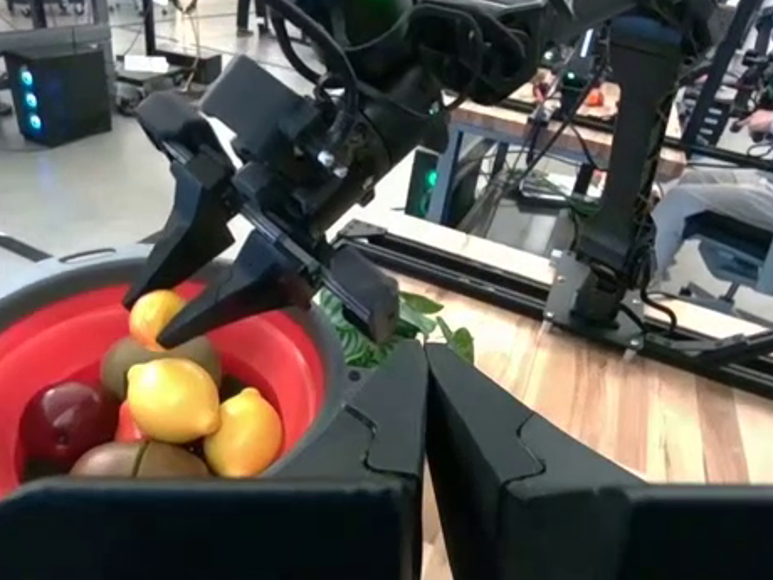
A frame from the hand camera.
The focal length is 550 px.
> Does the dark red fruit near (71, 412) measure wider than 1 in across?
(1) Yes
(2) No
(1)
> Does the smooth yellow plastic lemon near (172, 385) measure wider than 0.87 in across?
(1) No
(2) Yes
(2)
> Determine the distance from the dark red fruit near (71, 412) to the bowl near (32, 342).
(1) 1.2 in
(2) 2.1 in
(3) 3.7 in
(2)
